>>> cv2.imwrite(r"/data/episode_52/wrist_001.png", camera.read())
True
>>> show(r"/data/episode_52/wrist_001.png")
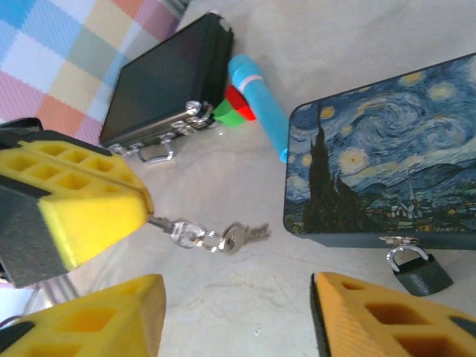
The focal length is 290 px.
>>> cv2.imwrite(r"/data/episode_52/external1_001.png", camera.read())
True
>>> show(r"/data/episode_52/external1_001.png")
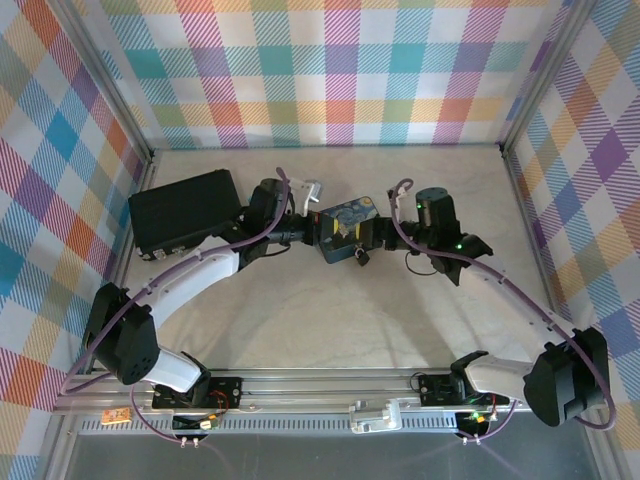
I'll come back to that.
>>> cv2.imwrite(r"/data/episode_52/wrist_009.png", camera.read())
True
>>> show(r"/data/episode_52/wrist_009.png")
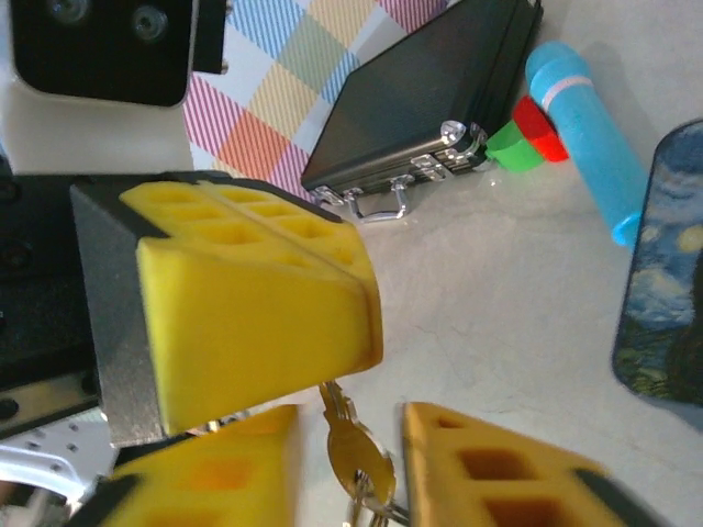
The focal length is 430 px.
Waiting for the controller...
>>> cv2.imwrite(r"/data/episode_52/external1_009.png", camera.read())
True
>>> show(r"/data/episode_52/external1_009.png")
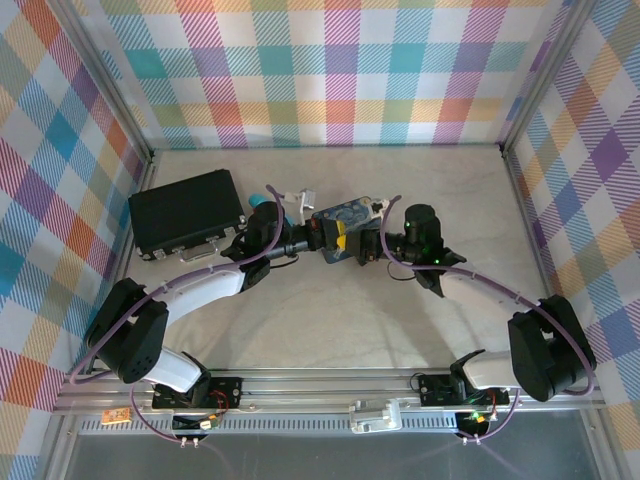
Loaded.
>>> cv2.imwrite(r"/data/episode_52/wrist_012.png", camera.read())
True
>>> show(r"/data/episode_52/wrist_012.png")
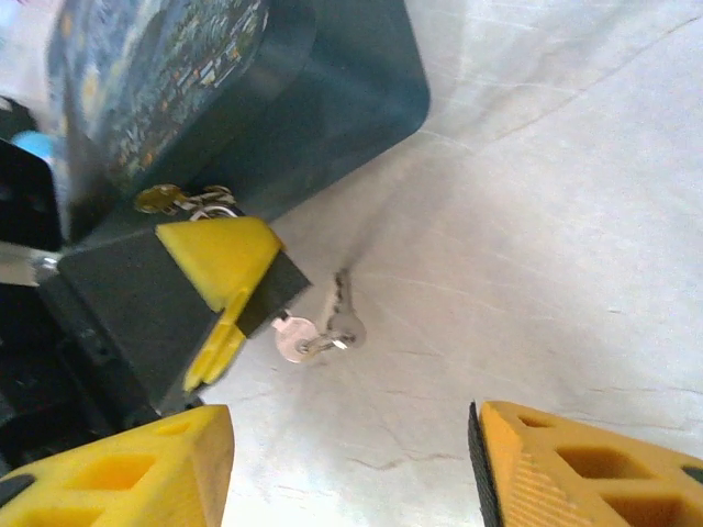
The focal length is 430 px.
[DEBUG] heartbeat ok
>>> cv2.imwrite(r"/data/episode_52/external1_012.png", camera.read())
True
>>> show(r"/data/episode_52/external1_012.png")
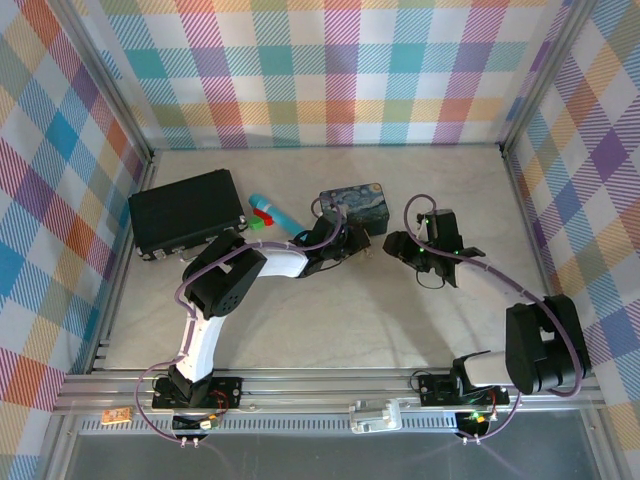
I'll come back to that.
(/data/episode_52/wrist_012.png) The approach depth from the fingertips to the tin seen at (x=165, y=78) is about 8 cm.
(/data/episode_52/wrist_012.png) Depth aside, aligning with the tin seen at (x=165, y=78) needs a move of 6 cm to the left and 7 cm up.
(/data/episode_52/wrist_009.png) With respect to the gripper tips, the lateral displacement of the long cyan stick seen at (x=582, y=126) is 16 cm to the right.
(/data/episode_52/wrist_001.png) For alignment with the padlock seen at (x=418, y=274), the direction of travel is right.
